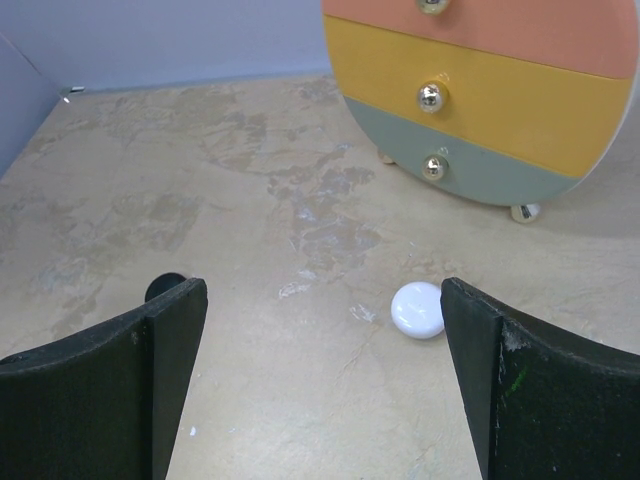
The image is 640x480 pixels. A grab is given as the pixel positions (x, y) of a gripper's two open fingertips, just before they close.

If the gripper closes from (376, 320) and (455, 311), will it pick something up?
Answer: Yes

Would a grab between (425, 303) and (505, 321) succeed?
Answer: No

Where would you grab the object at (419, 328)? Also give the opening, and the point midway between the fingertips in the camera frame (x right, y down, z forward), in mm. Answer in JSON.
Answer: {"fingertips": [[379, 313], [449, 313]], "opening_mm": 60, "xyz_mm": [76, 59, 342]}

